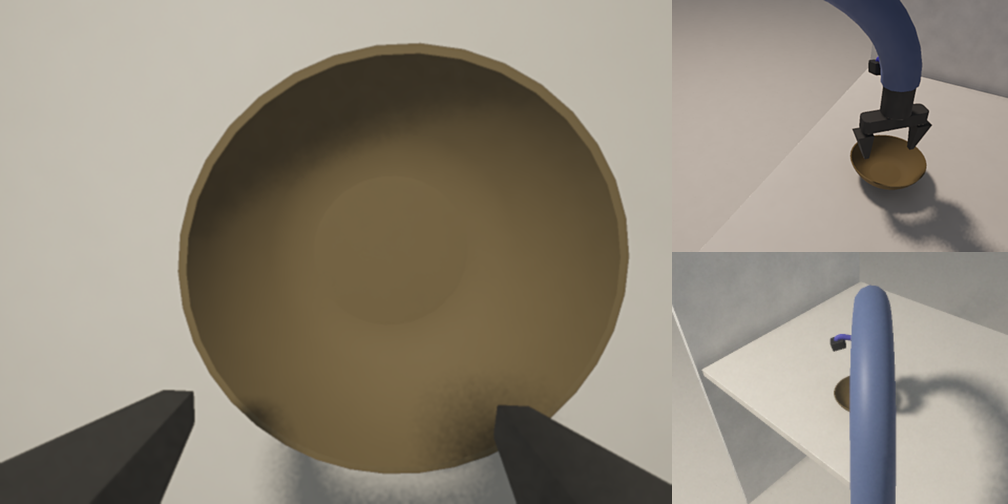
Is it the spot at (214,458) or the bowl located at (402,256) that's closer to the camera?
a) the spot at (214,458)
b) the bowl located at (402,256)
b)
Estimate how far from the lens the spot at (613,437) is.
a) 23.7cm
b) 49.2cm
a)
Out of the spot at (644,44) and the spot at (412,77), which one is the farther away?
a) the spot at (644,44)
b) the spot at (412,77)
a)
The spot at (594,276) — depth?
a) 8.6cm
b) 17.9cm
b)
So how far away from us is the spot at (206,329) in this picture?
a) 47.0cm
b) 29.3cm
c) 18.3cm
c)
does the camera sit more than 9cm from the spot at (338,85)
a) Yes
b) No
a)
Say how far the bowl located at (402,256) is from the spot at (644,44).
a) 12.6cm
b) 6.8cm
a)
